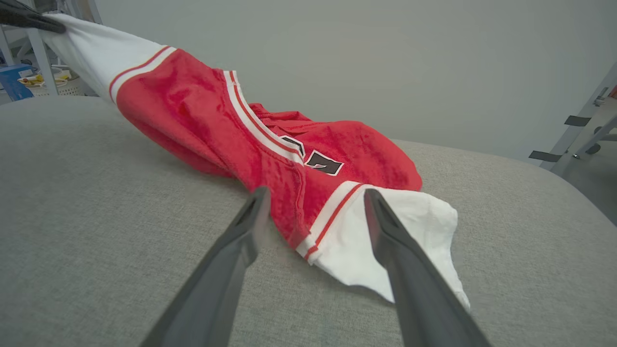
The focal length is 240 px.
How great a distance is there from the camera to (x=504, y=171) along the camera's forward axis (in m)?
0.33

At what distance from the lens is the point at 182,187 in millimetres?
246

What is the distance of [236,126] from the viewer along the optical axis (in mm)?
247

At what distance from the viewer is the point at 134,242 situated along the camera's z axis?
19.3 centimetres

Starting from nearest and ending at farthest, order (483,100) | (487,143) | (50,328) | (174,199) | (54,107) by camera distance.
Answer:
(50,328) → (174,199) → (54,107) → (483,100) → (487,143)

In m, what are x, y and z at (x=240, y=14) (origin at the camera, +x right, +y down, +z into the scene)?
(-0.147, -0.350, 0.514)

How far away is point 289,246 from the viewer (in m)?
0.20

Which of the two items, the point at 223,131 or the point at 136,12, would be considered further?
the point at 136,12

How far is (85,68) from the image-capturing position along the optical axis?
0.24 meters

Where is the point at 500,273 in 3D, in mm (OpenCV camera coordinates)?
(163, 85, 194)

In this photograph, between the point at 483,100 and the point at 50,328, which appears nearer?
the point at 50,328

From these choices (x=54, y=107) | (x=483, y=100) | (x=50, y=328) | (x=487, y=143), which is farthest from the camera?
(x=487, y=143)

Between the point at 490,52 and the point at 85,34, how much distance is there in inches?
25.02

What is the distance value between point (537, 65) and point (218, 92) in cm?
58.2

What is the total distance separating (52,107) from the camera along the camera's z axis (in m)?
0.40

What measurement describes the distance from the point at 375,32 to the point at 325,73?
13.3 centimetres

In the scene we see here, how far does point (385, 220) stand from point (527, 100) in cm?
60.3

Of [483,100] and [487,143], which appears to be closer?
[483,100]

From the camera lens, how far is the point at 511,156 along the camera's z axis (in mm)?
553

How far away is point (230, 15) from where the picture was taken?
520mm

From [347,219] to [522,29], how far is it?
1.687 ft

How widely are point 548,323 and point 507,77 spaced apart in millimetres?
479

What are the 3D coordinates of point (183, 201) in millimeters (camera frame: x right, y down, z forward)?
(-122, 28, 231)
